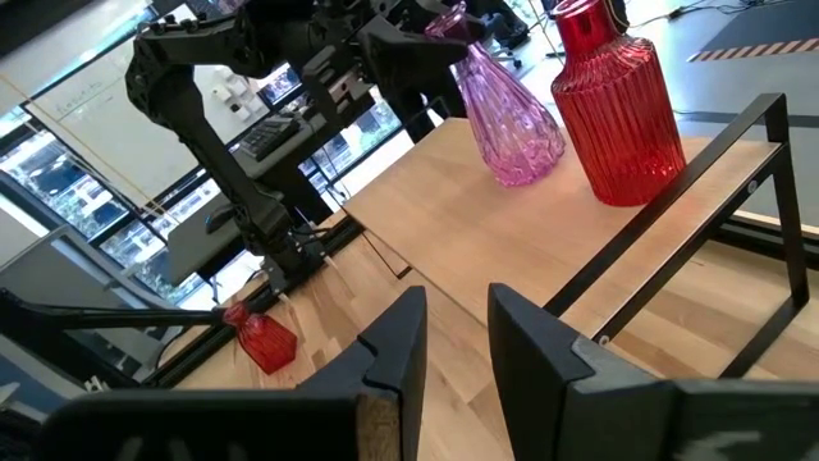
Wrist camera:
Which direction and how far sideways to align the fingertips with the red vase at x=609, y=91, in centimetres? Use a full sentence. I need to move sideways to line up with the red vase at x=609, y=91, and the move is 9.4 centimetres right.
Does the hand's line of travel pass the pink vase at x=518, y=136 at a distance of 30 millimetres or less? no
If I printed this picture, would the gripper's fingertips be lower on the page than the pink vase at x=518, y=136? Yes.
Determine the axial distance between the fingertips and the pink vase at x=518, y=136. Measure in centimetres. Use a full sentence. The axial distance from the jaws to the pink vase at x=518, y=136 is 24.8 centimetres.
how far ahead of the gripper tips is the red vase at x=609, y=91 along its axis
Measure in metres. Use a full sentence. The axial distance from the jaws to the red vase at x=609, y=91 is 0.143 metres.
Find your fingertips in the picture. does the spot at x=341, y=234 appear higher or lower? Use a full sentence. The spot at x=341, y=234 is higher in the picture.
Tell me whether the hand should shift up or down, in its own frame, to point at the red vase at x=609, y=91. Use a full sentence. In the tool frame, the vertical direction toward the red vase at x=609, y=91 is up.
